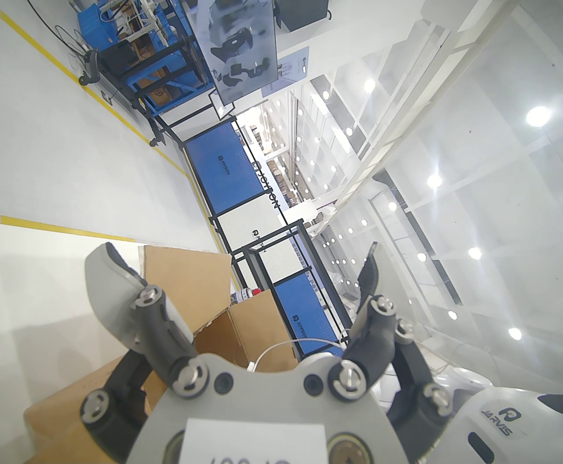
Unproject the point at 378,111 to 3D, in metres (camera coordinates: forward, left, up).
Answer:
(4.879, -2.624, 2.961)

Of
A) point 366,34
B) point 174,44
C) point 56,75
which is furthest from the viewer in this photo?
point 366,34

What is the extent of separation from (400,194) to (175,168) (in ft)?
18.73

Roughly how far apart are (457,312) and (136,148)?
25.504ft

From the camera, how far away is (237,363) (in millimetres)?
454

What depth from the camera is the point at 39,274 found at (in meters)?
0.28

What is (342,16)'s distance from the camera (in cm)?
301.1

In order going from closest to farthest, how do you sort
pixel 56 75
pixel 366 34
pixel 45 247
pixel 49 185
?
1. pixel 45 247
2. pixel 49 185
3. pixel 56 75
4. pixel 366 34

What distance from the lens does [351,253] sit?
7238 mm

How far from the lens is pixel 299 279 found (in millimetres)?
3176

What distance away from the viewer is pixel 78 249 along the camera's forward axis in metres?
0.36

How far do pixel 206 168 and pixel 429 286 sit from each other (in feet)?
21.83

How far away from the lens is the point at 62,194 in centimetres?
109.3

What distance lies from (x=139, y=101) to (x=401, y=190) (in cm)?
604.2

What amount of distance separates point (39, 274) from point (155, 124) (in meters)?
3.26

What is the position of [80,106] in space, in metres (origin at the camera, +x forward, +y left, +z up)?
(1.548, 1.495, 1.030)

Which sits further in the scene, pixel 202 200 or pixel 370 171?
pixel 370 171

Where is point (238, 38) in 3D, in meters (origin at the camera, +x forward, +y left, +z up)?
(2.182, 0.334, 2.151)

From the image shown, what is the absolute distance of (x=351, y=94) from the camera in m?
5.18

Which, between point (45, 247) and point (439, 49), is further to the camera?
point (439, 49)

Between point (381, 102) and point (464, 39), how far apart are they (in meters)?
1.83

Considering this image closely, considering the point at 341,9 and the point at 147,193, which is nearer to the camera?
the point at 147,193

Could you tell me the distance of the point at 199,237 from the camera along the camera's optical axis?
2767 millimetres
